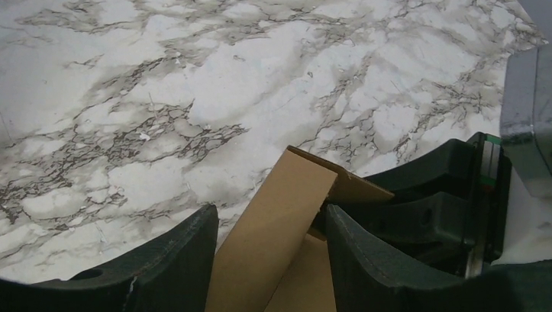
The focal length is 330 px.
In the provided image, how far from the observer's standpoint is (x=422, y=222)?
0.143 meters

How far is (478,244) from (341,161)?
0.201m

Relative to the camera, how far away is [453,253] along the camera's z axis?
0.141 m

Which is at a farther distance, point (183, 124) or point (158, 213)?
point (183, 124)

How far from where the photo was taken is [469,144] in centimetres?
15.3

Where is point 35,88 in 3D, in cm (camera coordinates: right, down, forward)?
(-19.9, -5.6, 28.0)

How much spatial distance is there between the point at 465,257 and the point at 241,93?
0.824ft

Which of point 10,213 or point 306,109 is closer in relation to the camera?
point 10,213

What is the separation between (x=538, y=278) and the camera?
0.032m

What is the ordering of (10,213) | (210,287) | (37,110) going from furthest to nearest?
(37,110)
(10,213)
(210,287)

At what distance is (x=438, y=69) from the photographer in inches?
16.99

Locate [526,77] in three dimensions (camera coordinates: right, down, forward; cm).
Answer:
(8.2, -2.6, 10.6)

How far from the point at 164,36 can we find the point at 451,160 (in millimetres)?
293

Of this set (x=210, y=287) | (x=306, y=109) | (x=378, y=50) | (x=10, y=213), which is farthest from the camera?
(x=378, y=50)

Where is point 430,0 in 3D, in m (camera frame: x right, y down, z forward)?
(0.229, -0.230, 0.488)

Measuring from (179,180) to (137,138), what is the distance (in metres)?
0.052

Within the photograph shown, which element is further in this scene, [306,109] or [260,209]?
[306,109]

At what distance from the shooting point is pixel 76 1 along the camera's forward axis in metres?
0.324

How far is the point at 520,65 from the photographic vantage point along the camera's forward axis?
0.360 ft

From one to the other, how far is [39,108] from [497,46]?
58.3cm

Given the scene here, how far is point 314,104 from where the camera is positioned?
35.3cm

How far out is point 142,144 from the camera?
0.937 ft

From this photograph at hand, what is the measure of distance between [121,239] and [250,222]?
152 mm
